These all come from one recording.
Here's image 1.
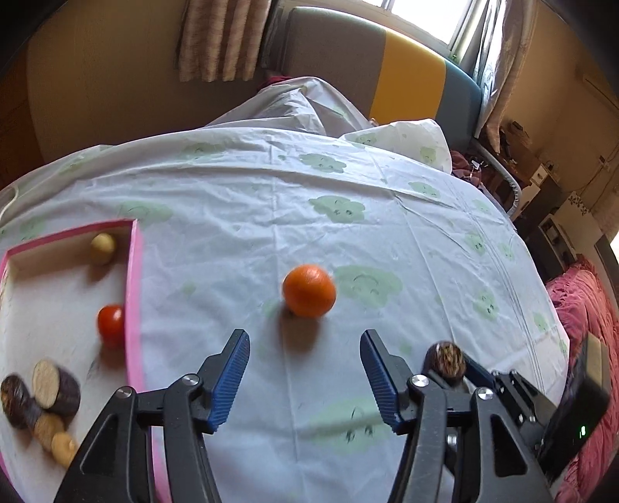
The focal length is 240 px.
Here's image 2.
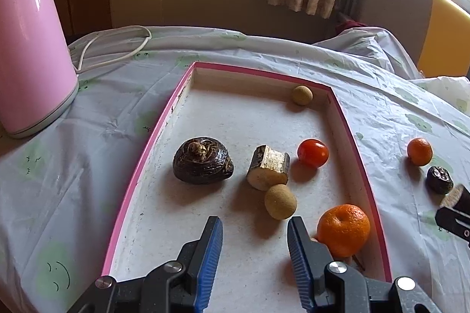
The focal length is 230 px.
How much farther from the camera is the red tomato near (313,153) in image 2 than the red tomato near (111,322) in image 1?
3.9 inches
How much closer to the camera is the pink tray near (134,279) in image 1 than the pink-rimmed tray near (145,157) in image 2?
1.2 inches
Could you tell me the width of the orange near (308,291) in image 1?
Roughly 1.5 inches
